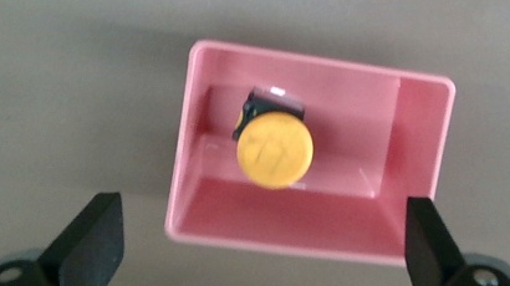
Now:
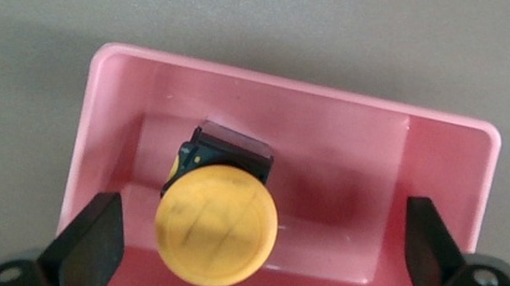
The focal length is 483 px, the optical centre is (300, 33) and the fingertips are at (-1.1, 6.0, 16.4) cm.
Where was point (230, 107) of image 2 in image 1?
[272, 77]
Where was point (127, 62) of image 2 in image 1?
[206, 52]
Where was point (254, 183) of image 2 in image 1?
[297, 122]
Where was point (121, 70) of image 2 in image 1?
[203, 57]
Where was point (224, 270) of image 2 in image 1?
[282, 176]
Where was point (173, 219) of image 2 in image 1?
[249, 146]
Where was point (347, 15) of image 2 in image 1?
[351, 4]
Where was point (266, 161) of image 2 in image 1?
[300, 112]
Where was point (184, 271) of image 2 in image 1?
[258, 178]
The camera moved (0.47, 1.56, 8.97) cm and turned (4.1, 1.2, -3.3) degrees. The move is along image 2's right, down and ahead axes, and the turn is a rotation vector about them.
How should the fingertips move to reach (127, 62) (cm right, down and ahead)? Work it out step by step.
Same point in image 1: (206, 52)
Lens distortion: small
With the camera's turn undone = (206, 52) rotated by (-4.1, -1.2, 3.3) degrees = (193, 81)
Parallax in x = 193 - 127 = 66 px
Pixels from centre = 193 - 300 = -107 px
Depth = (focal length * move right - pixels from centre * move ahead) / parallax = (483 * 0.47 - (-107) * 8.97) / 66 = (227.01 - (-959.79)) / 66 = 1186.8 / 66 = 18.0 cm
Right of the camera = (x - centre x) * depth / focal length = (127 - 300) * 18.0 / 483 = -6.4 cm
Down from the camera = (y - centre y) * depth / focal length = (62 - 33) * 18.0 / 483 = 1.1 cm
Offset = (right, down, depth) - fingertips = (-6.4, 1.1, 18.0) - (-1.1, 6.0, 16.4) = (-5.3, -4.9, 1.6) cm
Would closing now pinch that exact spot? no
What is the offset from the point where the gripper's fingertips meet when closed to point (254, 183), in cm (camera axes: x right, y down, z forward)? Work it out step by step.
Same point in image 1: (297, 122)
Lens distortion: small
With the camera's turn undone = (297, 122) rotated by (-4.1, -1.2, 3.3) degrees = (281, 158)
Parallax in x = 281 - 254 = 27 px
Pixels from centre = 281 - 300 = -19 px
Depth = (focal length * move right - pixels from centre * move ahead) / parallax = (483 * 0.47 - (-19) * 8.97) / 27 = (227.01 - (-170.43)) / 27 = 397.44 / 27 = 14.7 cm
Right of the camera = (x - centre x) * depth / focal length = (254 - 300) * 14.7 / 483 = -1.4 cm
Down from the camera = (y - centre y) * depth / focal length = (183 - 33) * 14.7 / 483 = 4.6 cm
Offset = (right, down, depth) - fingertips = (-1.4, 4.6, 14.7) - (-1.1, 6.0, 16.4) = (-0.3, -1.4, -1.7) cm
Would closing now pinch that exact spot? maybe
